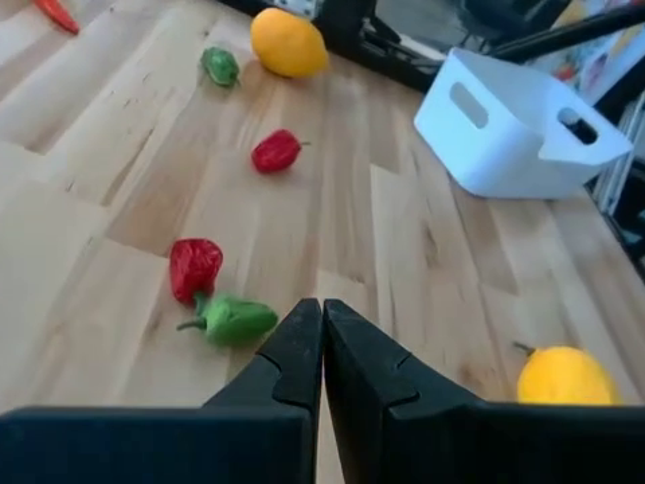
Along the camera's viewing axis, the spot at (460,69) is 16.8 inches out.
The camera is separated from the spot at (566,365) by 10.3 inches.
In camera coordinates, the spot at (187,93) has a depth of 13.6 inches.
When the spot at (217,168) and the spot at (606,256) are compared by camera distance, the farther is the spot at (606,256).
